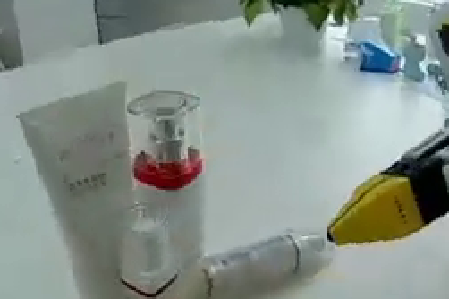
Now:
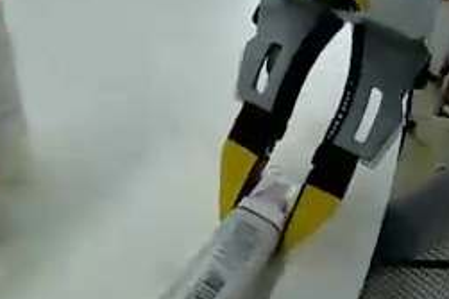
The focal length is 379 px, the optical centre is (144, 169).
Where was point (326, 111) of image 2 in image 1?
[424, 251]
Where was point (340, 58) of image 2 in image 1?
hidden
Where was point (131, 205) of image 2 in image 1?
out of view
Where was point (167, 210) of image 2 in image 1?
out of view
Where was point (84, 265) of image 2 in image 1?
out of view
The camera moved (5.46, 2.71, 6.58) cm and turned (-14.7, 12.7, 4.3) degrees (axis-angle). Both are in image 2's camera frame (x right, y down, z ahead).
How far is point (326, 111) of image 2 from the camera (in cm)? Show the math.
In image 1: (424, 251)
Lens distortion: too large to triangulate
Depth by eye ≈ 29.4 cm
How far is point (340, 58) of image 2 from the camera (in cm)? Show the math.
In image 1: hidden, so can't triangulate
Depth by eye ≈ 36.5 cm
